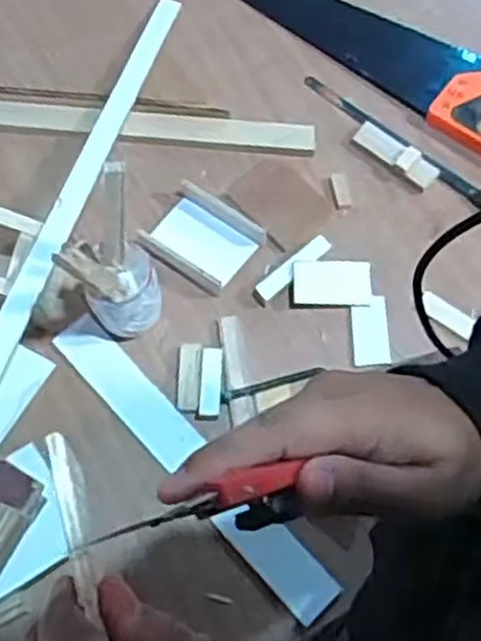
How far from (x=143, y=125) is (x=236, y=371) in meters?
0.287

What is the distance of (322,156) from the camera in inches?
32.62

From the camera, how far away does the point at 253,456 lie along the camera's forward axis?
0.968 feet

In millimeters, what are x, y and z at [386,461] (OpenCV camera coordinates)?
(58, 55, 316)

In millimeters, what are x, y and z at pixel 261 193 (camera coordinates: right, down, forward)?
(23, -133, 821)

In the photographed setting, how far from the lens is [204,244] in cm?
80.6

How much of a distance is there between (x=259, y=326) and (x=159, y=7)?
1.287 ft

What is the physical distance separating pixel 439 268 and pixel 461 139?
0.152m

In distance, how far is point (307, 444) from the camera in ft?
0.999

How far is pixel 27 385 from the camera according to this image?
72.9 cm

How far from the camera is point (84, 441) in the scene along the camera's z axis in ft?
2.371

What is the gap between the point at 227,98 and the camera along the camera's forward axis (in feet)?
2.783

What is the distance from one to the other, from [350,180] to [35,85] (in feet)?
1.189

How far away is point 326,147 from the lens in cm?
83.5

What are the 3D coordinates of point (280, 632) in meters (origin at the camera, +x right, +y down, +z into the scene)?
(0.035, 0.261, 0.689)

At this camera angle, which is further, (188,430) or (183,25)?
(183,25)

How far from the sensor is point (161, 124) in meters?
0.838

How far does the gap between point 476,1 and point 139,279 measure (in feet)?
1.728

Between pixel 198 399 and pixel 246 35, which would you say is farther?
pixel 246 35

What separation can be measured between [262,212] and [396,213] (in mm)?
138
